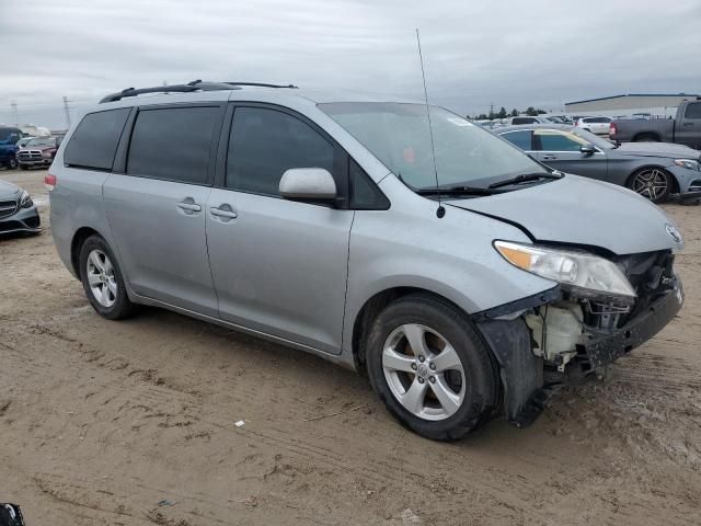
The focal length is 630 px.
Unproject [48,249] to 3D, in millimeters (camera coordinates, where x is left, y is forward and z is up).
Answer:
(4337, 8992, 197)

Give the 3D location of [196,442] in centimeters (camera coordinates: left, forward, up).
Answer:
(83, 339, -97)

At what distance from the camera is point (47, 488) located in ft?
9.89

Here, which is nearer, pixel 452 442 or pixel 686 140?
pixel 452 442

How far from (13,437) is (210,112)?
2.33 m

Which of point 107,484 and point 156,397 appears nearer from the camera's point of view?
point 107,484

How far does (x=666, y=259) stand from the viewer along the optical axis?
11.5 ft

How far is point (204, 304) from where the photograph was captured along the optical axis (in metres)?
4.34

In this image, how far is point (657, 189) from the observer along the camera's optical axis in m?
10.7

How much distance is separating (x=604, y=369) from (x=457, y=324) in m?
0.85

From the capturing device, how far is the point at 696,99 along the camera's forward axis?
15.6m

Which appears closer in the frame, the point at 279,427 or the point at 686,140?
the point at 279,427

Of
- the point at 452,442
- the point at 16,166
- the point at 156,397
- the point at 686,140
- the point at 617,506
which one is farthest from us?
the point at 16,166

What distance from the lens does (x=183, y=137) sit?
4418 mm

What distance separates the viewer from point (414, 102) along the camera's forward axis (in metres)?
4.43

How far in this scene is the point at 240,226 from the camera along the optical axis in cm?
389

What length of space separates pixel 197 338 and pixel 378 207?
7.46ft

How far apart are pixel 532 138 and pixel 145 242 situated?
27.7 ft

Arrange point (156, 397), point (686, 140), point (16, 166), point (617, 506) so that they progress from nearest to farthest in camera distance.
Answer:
point (617, 506), point (156, 397), point (686, 140), point (16, 166)

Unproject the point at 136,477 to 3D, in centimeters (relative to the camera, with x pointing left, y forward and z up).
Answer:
(105, 308, -105)

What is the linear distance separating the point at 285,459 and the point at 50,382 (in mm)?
1959

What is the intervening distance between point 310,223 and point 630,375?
7.40 ft

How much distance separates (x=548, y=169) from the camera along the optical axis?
4.35m
